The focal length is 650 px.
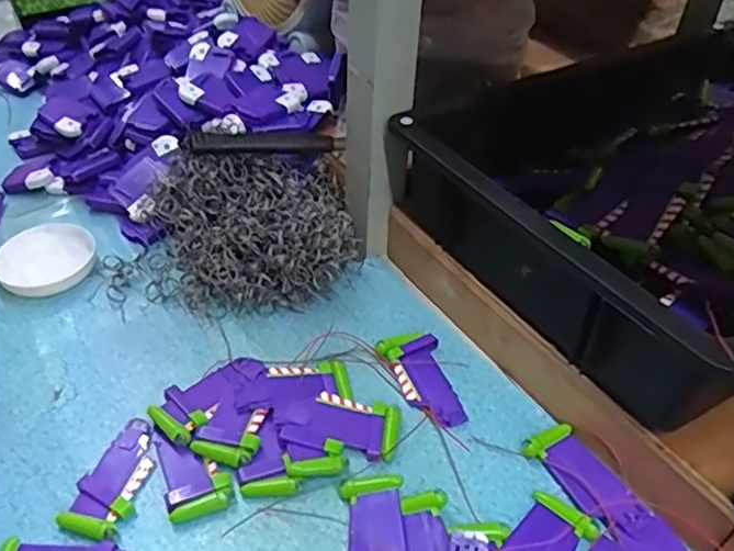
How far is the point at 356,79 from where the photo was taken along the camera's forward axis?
51.9 centimetres

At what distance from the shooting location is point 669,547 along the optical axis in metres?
0.423

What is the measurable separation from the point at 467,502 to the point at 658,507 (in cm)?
12.2

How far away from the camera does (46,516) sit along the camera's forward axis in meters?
0.425

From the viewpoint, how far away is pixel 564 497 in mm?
452

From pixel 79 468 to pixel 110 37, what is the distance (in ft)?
2.091

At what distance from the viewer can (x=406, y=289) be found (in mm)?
605

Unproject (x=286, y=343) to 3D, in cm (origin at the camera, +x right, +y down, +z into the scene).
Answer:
(-6.9, 5.8, 55.1)

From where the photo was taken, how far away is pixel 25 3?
1.059m

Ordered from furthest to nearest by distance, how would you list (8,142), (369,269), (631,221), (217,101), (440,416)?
(8,142) → (217,101) → (369,269) → (631,221) → (440,416)

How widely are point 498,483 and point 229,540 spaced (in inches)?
7.34

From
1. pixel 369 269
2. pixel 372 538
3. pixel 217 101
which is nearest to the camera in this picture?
pixel 372 538

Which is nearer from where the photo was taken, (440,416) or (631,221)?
(440,416)

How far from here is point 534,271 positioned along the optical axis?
45.8 cm

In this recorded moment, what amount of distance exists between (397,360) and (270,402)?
4.27 inches

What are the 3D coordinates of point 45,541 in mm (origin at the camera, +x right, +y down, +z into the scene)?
(-211, 175, 413)

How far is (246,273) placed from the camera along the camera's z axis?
1.807 ft

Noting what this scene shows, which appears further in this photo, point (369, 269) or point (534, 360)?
point (369, 269)

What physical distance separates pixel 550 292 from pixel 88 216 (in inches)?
19.19

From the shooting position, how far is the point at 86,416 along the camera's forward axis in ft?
1.599

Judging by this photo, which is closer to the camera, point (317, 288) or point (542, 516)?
point (542, 516)

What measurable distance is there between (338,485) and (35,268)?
0.364 m

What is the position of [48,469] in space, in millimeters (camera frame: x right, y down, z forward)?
(-229, 139, 453)
